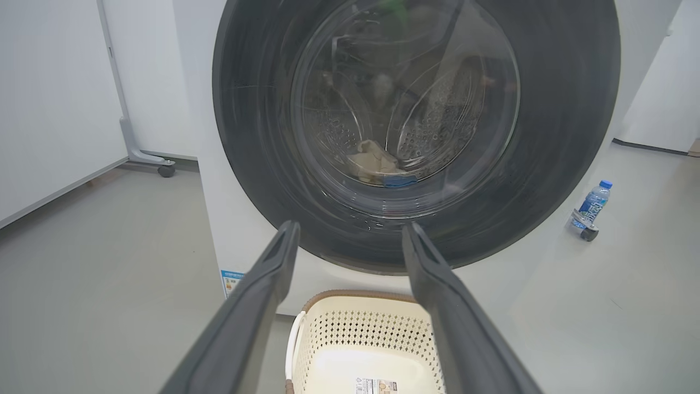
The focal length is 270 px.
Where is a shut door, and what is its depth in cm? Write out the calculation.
Location: (547, 137)
Endpoints: (220, 137), (603, 137)
Span in the image = 603 - 220 = 383 px
Real span ~ 47.0 cm
Distance from the camera = focal length * real span / span in the image = 270 * 47.0 / 383 = 33.1 cm
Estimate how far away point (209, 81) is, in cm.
35.8
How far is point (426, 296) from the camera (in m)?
0.08
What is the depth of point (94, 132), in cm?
91.6
